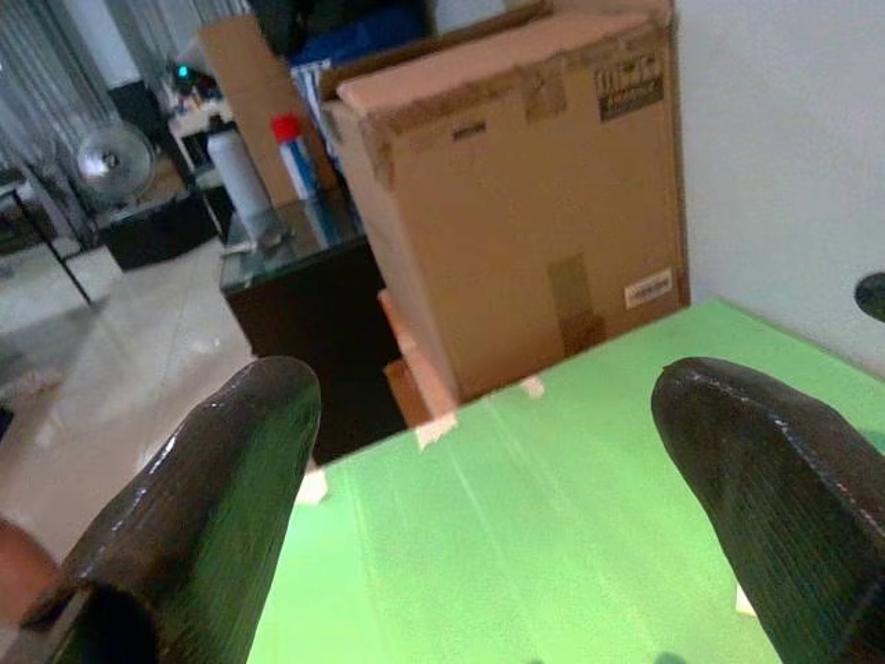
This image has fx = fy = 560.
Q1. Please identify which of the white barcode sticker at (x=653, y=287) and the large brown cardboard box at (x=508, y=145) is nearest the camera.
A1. The large brown cardboard box

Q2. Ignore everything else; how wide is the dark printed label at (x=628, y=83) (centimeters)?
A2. 4.9 centimeters

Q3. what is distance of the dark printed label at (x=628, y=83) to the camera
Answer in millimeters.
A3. 560 millimeters

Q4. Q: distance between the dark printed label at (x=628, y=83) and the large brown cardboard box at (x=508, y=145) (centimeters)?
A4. 14.1 centimeters

